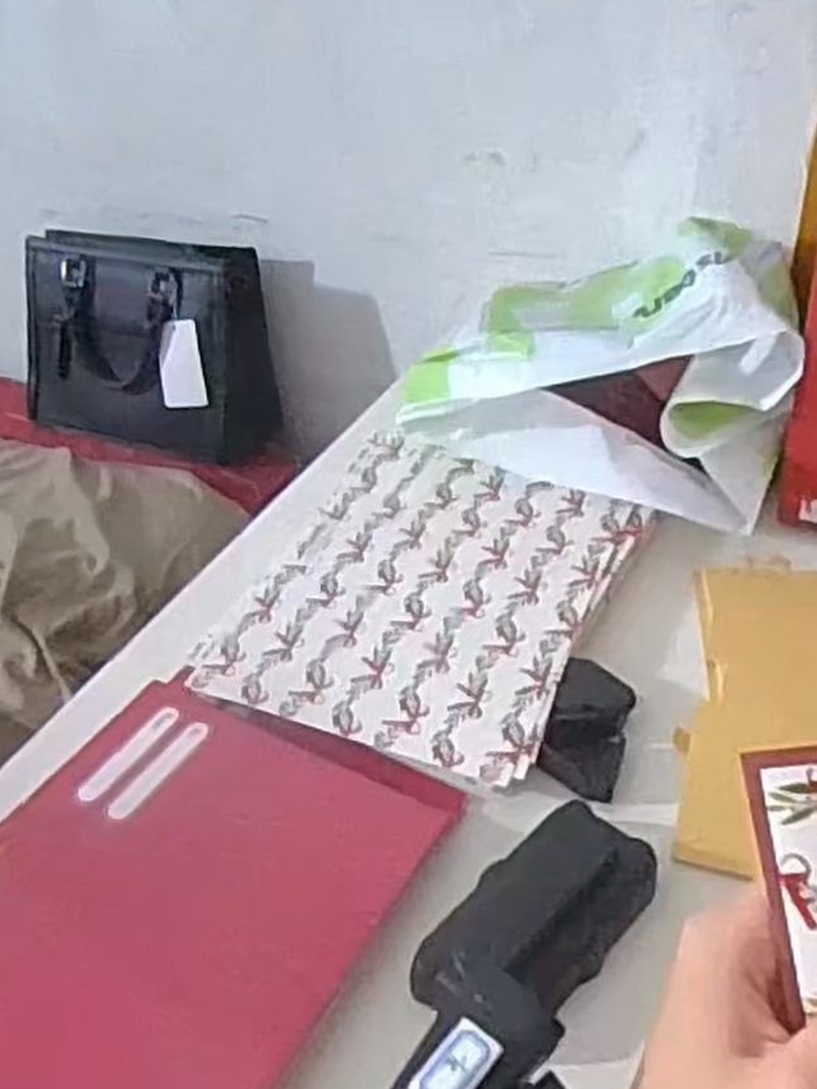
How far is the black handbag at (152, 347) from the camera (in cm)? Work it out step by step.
Opposite edges: (27, 347), (270, 347)
Actual size ≈ 24.9 cm
Apparent size = 270 - 27 = 243 px
Focal length ≈ 1000 px
Depth = focal length · actual size / apparent size = 1000 · 24.9 / 243 = 102.5 cm
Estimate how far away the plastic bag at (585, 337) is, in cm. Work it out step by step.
Opposite edges: (406, 373), (774, 472)
Actual size ≈ 24.4 cm
Apparent size = √((774 - 406)² + (472 - 373)²) = 381 px
Depth = focal length · actual size / apparent size = 1000 · 24.4 / 381 = 64.0 cm
